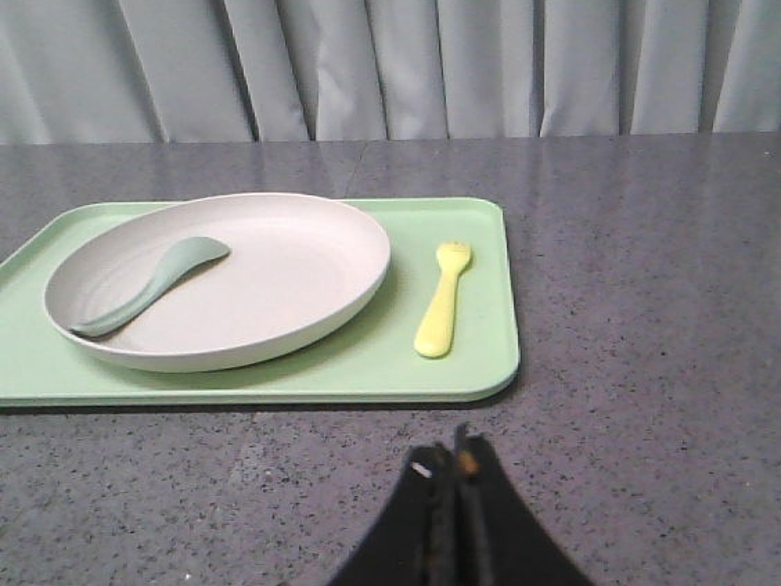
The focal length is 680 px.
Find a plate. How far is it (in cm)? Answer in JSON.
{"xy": [306, 263], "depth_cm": 51.4}
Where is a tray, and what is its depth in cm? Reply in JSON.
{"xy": [367, 360], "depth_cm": 41.4}
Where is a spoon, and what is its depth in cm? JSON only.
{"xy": [198, 250], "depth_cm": 50.9}
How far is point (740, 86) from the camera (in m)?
0.731
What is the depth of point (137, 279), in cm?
49.6
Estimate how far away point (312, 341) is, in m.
0.409
